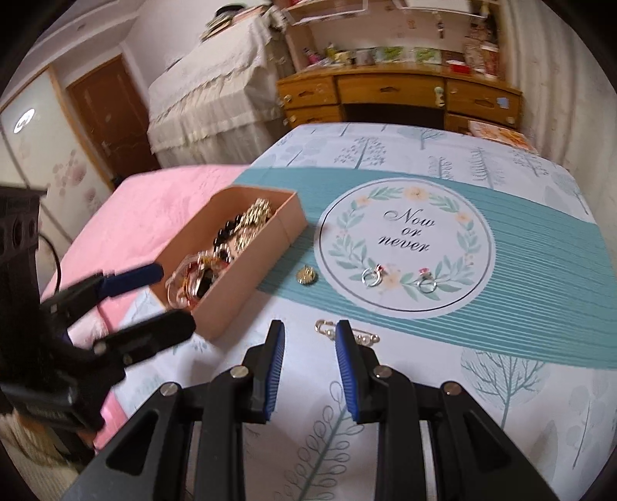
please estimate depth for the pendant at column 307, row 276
about 0.229 m
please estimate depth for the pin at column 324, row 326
about 0.197 m
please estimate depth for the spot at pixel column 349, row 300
about 0.206 m
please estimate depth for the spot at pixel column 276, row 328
about 0.111 m
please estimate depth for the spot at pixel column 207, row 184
about 0.730 m
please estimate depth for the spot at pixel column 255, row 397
about 0.067 m
